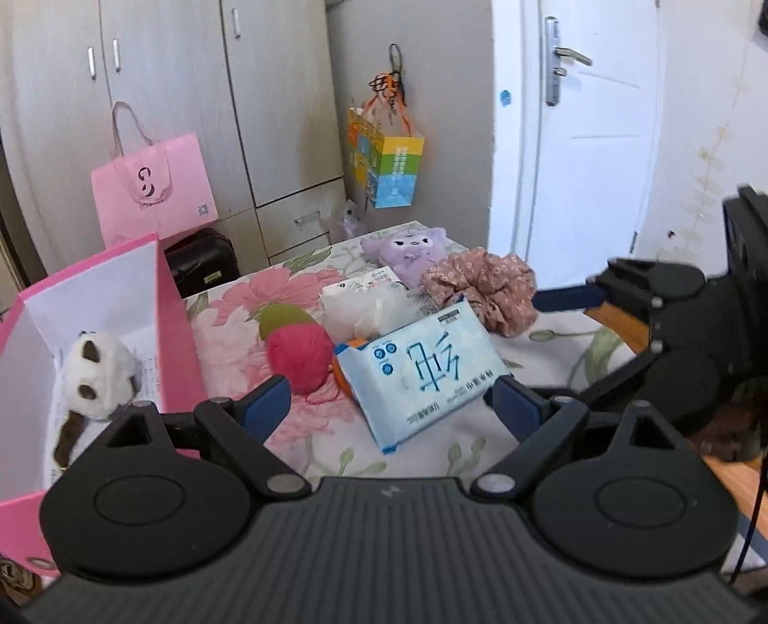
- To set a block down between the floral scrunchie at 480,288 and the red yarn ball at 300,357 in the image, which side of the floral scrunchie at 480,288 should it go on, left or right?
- Left.
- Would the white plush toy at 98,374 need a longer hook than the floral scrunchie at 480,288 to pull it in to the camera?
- No.
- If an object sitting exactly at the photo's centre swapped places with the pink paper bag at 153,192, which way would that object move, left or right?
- Left.
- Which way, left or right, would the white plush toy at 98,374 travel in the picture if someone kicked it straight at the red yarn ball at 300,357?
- Right.
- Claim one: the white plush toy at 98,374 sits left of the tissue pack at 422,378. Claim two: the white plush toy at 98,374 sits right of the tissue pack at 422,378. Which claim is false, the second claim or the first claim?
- The second claim.
